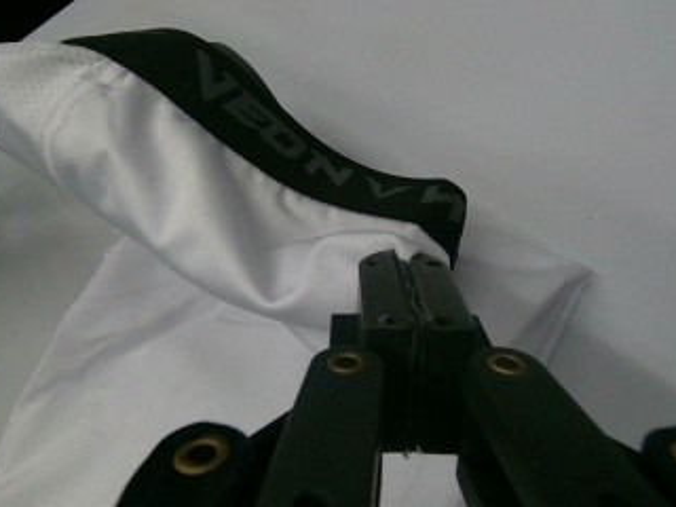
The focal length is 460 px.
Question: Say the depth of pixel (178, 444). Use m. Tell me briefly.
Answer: Close to 0.058 m.

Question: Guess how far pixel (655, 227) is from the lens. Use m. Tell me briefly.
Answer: It's 0.162 m away.

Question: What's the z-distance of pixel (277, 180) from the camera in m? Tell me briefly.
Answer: About 0.158 m.

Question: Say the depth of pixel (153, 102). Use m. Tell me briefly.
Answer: About 0.146 m from the camera.

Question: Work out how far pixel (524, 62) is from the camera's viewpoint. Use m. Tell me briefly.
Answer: Looks like 0.224 m.

